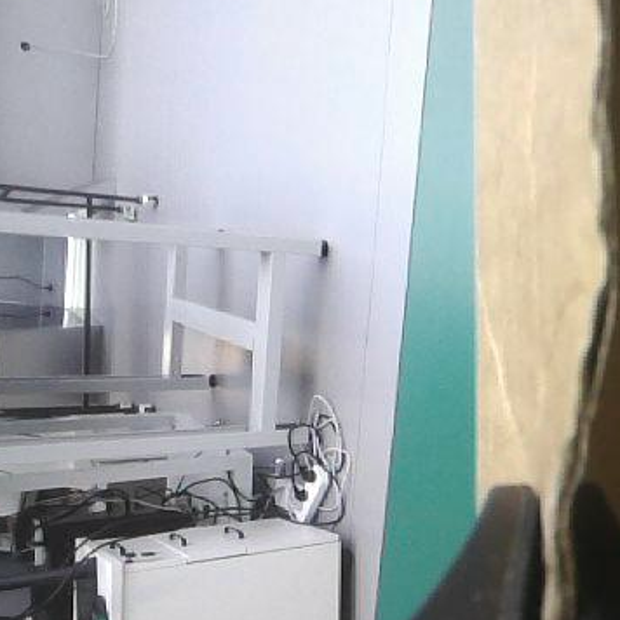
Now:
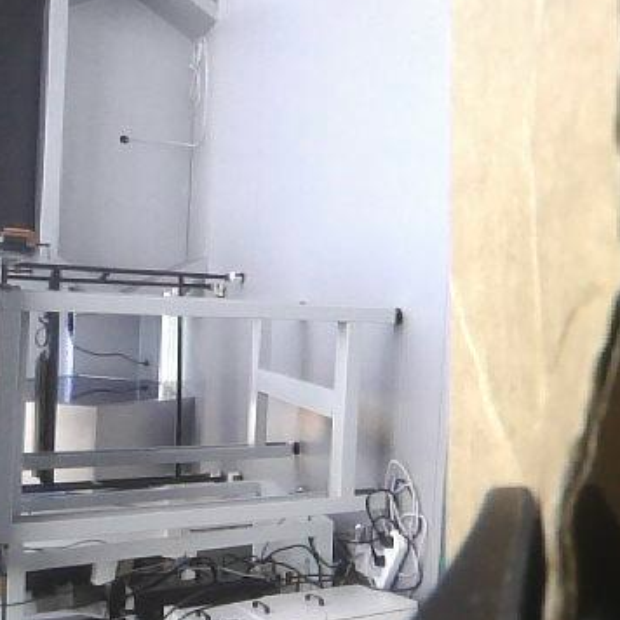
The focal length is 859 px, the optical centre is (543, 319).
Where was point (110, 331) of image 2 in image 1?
[10, 252]
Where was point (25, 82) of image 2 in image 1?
out of view
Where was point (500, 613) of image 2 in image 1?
on the gripper
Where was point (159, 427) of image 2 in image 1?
[64, 355]
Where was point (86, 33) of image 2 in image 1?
out of view
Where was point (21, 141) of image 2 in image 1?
out of view
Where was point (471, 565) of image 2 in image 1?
on the gripper
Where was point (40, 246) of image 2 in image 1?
out of view
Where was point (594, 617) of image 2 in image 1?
on the gripper
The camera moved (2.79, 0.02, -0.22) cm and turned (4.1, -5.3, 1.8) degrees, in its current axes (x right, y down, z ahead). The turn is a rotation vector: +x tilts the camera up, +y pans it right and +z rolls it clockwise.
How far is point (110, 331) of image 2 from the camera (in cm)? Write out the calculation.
Same point in image 1: (10, 252)
Lens distortion: too large to triangulate
Depth by eye ~ 397.5 cm
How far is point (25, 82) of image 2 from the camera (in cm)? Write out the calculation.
Same point in image 1: out of view, so can't triangulate
Depth by eye ~ 366.7 cm
